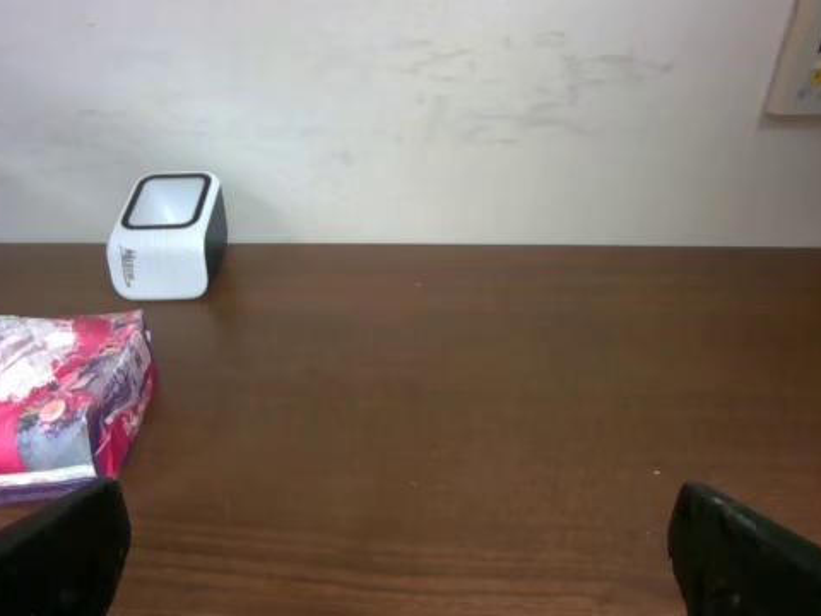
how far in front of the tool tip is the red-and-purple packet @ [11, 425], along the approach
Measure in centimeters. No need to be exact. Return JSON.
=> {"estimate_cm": 16}
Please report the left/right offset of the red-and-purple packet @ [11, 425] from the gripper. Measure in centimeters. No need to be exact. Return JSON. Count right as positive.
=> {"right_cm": -20}
